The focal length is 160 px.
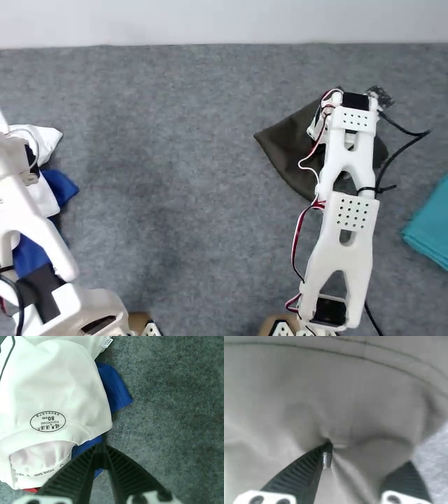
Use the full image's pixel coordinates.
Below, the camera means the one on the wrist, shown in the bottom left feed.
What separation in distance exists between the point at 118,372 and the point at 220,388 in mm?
147

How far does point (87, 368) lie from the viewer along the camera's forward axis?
174 millimetres

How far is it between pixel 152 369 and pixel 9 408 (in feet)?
0.594

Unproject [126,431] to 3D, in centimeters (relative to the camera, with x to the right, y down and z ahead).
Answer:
(2.2, 1.7, 24.4)

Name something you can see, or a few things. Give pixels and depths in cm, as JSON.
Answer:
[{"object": "white shirt", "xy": [51, 398], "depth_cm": 15.9}]

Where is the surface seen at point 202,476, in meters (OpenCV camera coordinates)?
(0.140, 0.088, 0.251)

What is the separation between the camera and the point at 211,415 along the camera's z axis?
0.236 m

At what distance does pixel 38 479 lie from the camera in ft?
0.619

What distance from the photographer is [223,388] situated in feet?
0.754

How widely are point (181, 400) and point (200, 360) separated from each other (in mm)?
59

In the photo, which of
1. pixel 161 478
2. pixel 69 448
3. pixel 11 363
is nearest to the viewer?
pixel 11 363

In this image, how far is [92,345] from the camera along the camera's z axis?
0.208 metres

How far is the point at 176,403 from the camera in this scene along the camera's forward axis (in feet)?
0.771

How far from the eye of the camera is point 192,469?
0.250 meters

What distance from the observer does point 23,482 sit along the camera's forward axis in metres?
0.203

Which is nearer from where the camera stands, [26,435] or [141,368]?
[26,435]

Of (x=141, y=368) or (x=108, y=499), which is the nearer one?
(x=141, y=368)

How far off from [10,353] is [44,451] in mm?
99
